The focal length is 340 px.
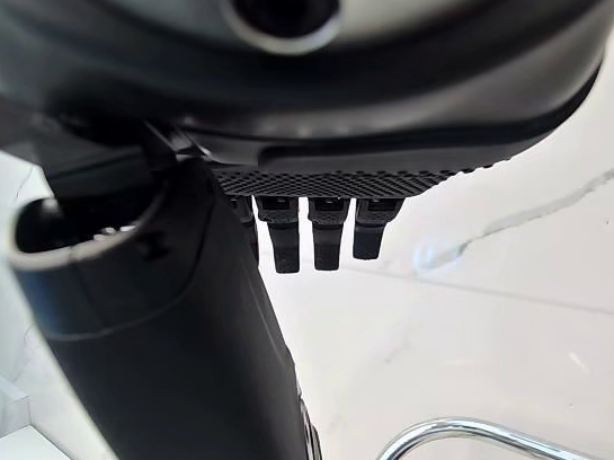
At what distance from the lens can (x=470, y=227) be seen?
17.10 inches

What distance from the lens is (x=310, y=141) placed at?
0.064 metres

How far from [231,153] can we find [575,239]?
0.449 m

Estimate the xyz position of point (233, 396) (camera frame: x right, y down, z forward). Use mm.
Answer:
(-13, 30, 62)

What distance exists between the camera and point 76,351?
51 mm

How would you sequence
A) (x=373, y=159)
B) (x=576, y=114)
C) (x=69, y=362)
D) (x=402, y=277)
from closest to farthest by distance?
(x=69, y=362) < (x=373, y=159) < (x=576, y=114) < (x=402, y=277)

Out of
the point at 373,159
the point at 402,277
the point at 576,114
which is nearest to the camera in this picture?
the point at 373,159

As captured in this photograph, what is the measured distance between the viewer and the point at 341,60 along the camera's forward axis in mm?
55

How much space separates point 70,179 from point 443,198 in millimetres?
449

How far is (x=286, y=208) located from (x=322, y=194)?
0.135 feet

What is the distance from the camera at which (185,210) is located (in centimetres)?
5.5

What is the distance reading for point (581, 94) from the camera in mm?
81

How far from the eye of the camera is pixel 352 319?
552 millimetres

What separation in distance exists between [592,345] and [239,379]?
0.487m

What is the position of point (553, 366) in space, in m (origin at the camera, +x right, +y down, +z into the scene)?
(0.305, 0.169, 0.414)

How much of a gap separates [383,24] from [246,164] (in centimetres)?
3.4

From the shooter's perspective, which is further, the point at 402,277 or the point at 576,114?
the point at 402,277

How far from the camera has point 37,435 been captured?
1.047 m

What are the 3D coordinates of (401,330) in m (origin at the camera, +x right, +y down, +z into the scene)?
(0.143, 0.153, 0.510)

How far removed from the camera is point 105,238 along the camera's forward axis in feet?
0.159

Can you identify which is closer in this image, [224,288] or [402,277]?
[224,288]

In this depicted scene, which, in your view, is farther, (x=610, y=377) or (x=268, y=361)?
(x=610, y=377)

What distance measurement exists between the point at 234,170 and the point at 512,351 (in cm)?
48.8
